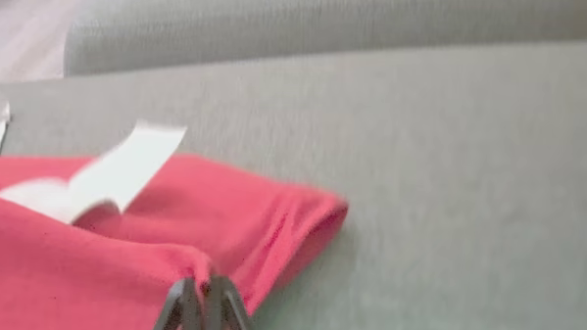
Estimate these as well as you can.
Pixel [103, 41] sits 505 millimeters from the camera.
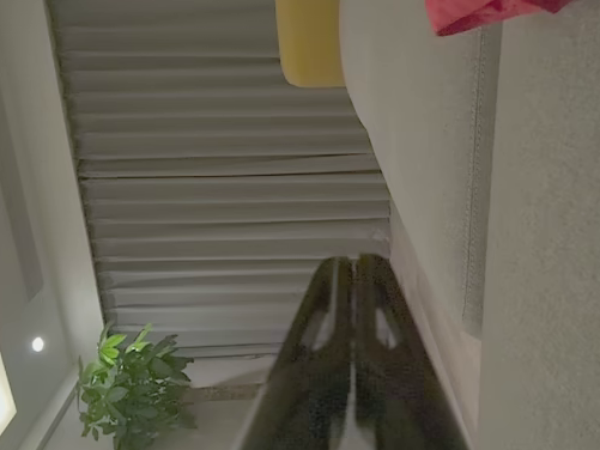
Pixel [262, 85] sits 3710 millimeters from the camera.
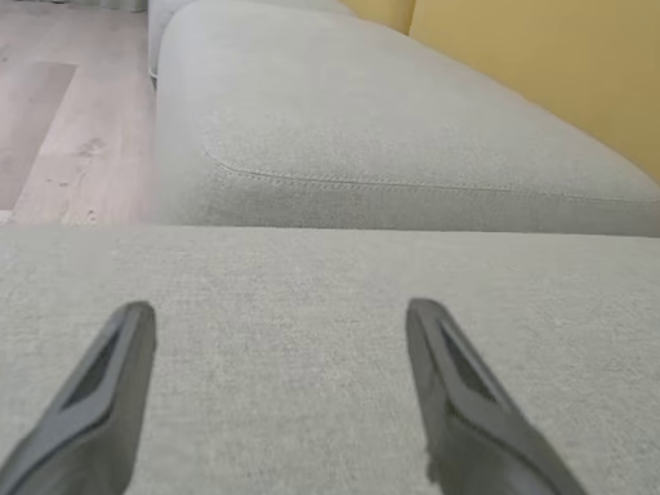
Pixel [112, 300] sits 271 millimeters from the camera.
